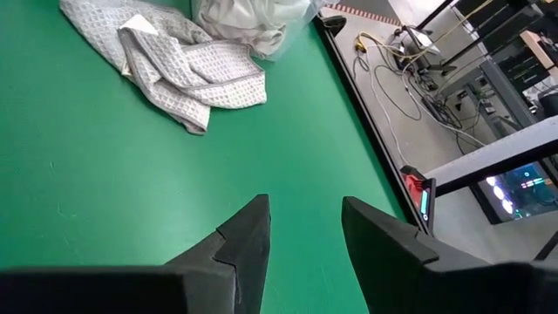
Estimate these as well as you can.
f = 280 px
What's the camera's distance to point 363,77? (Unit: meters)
2.431 meters

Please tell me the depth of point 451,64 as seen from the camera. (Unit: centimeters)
306.6 centimeters

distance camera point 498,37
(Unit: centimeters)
271.5 centimeters

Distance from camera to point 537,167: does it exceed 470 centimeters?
no

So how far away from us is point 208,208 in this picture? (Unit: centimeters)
31.6 centimeters

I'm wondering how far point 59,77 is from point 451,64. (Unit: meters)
3.584 meters

